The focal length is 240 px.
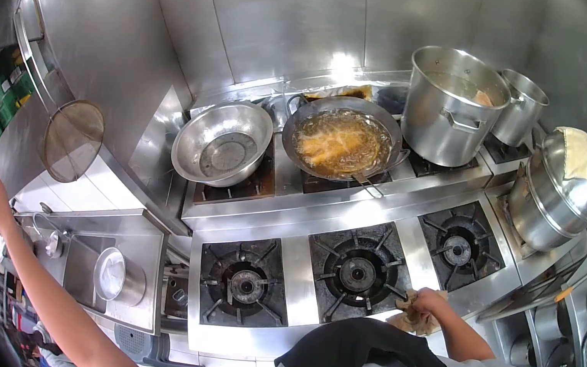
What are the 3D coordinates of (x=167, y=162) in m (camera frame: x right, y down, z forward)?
(-0.453, -0.066, 0.758)

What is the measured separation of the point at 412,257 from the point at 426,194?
38.1 centimetres

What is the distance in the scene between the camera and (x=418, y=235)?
0.737m

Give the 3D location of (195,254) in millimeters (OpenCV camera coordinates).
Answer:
(-372, 269, 810)

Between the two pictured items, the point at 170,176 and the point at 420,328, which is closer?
the point at 420,328

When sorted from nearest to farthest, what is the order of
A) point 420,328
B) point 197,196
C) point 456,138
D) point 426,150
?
point 420,328
point 456,138
point 426,150
point 197,196

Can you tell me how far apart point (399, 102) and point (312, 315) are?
36.78 inches

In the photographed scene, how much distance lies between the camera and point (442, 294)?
59.3 cm

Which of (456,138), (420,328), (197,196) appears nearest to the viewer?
(420,328)

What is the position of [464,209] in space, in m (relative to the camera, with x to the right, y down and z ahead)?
(0.664, 0.121, 0.754)

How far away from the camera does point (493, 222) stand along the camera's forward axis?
2.266 feet

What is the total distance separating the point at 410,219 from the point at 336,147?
0.378m

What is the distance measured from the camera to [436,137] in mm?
677

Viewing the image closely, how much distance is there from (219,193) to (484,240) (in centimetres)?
103.7

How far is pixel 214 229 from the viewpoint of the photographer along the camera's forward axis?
0.919m

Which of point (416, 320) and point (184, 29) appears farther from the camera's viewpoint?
point (184, 29)

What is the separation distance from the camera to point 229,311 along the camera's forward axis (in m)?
0.690

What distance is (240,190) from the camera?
0.828 m

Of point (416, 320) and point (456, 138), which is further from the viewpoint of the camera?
point (456, 138)

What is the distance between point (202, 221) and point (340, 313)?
2.065 feet

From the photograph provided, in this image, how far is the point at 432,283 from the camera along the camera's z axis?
0.626 meters

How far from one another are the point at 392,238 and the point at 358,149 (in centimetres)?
32.8

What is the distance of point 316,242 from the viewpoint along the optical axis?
2.563 ft
